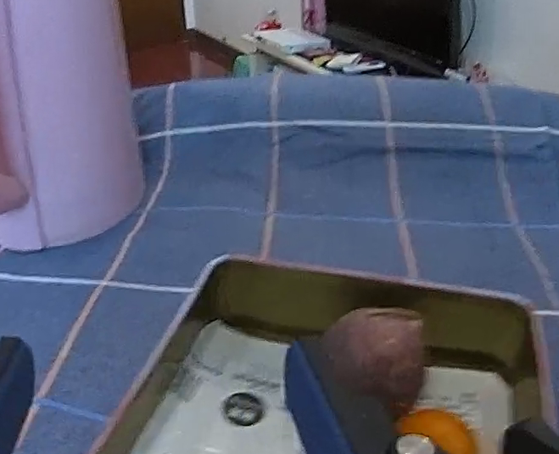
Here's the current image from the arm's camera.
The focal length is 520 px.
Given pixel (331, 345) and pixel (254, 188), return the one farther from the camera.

pixel (254, 188)

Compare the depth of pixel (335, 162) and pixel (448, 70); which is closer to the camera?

pixel (335, 162)

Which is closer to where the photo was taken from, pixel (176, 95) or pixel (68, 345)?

pixel (68, 345)

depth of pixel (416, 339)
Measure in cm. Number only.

19

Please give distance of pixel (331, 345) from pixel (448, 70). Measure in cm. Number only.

154

